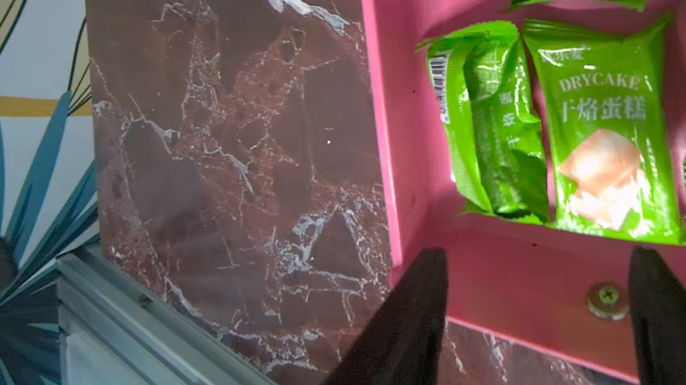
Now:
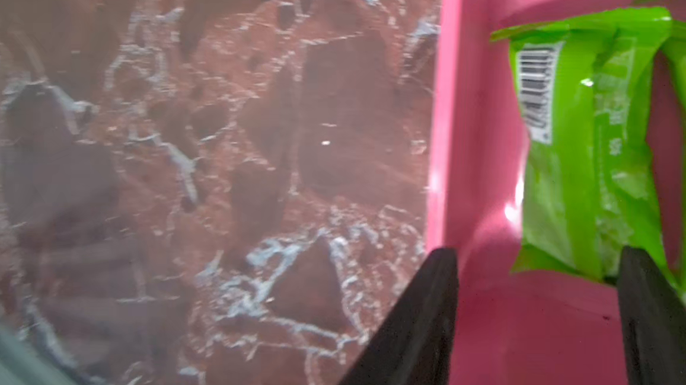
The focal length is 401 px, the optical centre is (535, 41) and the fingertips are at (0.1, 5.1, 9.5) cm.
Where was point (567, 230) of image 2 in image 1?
[471, 186]
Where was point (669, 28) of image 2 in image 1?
[516, 32]
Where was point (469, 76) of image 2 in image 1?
[405, 80]
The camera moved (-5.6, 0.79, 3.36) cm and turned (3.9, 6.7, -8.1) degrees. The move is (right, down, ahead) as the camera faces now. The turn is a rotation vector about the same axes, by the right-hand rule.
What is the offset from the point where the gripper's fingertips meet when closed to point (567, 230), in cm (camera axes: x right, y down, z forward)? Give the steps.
Match in image 1: (471, 186)
Lens distortion: small
With the camera's turn undone = (471, 186) rotated by (-3.9, -6.7, 8.1) degrees = (396, 208)
Parallax in x = 396 − 567 = -171 px
Pixels from centre = 396 − 535 = -139 px
Depth = (focal length × move right − pixels from centre × move ahead) ÷ parallax = (401 × (-5.6) − (-139) × 3.36) ÷ (-171) = (-2245.6 − (-467.04)) ÷ (-171) = -1778.56 ÷ (-171) = 10.4 cm
Right of the camera ≈ 0.8 cm
Down from the camera ≈ 4.6 cm
Offset = (right, down, depth) − fingertips = (0.8, 4.6, 10.4) − (0.1, 5.1, 9.5) = (0.7, -0.5, 0.9) cm
If I closed now, would that point be between the fingertips? maybe
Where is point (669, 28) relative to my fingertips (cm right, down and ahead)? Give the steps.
Match in image 1: (516, 32)
Lens distortion: small
With the camera's turn undone = (516, 32) rotated by (-3.9, -6.7, 8.1) degrees = (468, 53)
Parallax in x = 468 − 669 = -201 px
Pixels from centre = 468 − 535 = -67 px
Depth = (focal length × move right − pixels from centre × move ahead) ÷ parallax = (401 × (-5.6) − (-67) × 3.36) ÷ (-201) = (-2245.6 − (-225.12)) ÷ (-201) = -2020.48 ÷ (-201) = 10.1 cm
Right of the camera = (x − centre x) × depth ÷ focal length = (669 − 535) × 10.1 ÷ 401 = 3.4 cm
Down from the camera = (y − centre y) × depth ÷ focal length = (28 − 41) × 10.1 ÷ 401 = -0.3 cm
Offset = (right, down, depth) − fingertips = (3.4, -0.3, 10.1) − (0.1, 5.1, 9.5) = (3.3, -5.4, 0.6) cm
If I closed now, would that point be between the fingertips? no
